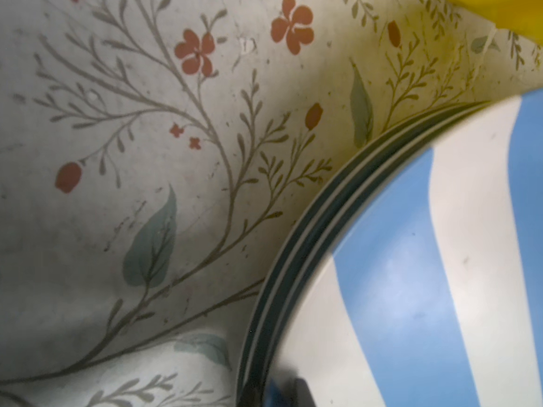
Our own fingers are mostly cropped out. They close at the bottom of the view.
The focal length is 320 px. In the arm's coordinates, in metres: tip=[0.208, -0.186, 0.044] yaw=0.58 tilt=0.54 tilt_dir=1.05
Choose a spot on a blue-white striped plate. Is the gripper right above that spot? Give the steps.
Blue-white striped plate: pixel (471, 353)
Where the gripper would land: (229, 338)
Offset right in the picture ≈ 0.077 m
Offset up in the picture ≈ -0.003 m
Picture right, in the arm's axes = (cos(yaw), sin(yaw)) = (cos(0.58), sin(0.58)) = (0.836, 0.548)
Picture up, in the arm's axes = (-sin(yaw), cos(yaw)) = (-0.548, 0.836)
Move = offset right × picture right + offset up × picture up = 0.077 × (0.836, 0.548) + (-0.003) × (-0.548, 0.836) = (0.066, 0.040) m
Goal = tip + move = (0.208, -0.186) + (0.066, 0.040) = (0.274, -0.146) m
Distance to move = √(0.066² + 0.040²) = 0.077 m
Lined up (within 0.02 m)? 0.077 ≥ 0.02, so no
